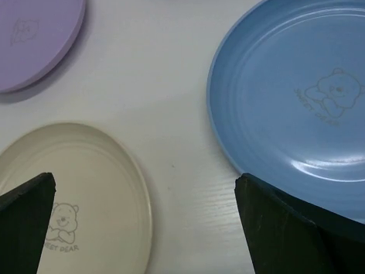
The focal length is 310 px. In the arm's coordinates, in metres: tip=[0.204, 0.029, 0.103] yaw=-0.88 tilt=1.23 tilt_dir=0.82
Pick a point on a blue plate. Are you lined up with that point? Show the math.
Blue plate: at (314, 101)
Going straight down, the gripper lands at: (195, 206)
Error right in the picture ≈ 0.104 m
Error up in the picture ≈ 0.077 m
Picture right, in the arm's axes = (cos(yaw), sin(yaw)) = (cos(-0.88), sin(-0.88)) = (0.637, -0.771)
Picture up, in the arm's axes = (-sin(yaw), cos(yaw)) = (0.771, 0.637)
Move = error right × picture right + error up × picture up = 0.104 × (0.637, -0.771) + 0.077 × (0.771, 0.637) = (0.126, -0.031) m
New position = tip + move = (0.204, 0.029) + (0.126, -0.031) = (0.330, -0.002) m
Distance to move = √(0.126² + (-0.031)²) = 0.130 m
Lined up (within 0.02 m)? 0.130 ≥ 0.02, so no
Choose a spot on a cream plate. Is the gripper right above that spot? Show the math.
Cream plate: at (63, 209)
Going straight down, the gripper lands at: (195, 206)
Error right in the picture ≈ -0.126 m
Error up in the picture ≈ 0.003 m
Picture right, in the arm's axes = (cos(yaw), sin(yaw)) = (cos(-0.88), sin(-0.88)) = (0.637, -0.771)
Picture up, in the arm's axes = (-sin(yaw), cos(yaw)) = (0.771, 0.637)
Move = error right × picture right + error up × picture up = -0.126 × (0.637, -0.771) + 0.003 × (0.771, 0.637) = (-0.078, 0.099) m
New position = tip + move = (0.204, 0.029) + (-0.078, 0.099) = (0.126, 0.128) m
Distance to move = √((-0.078)² + 0.099²) = 0.126 m
Lined up (within 0.02 m)? 0.126 ≥ 0.02, so no
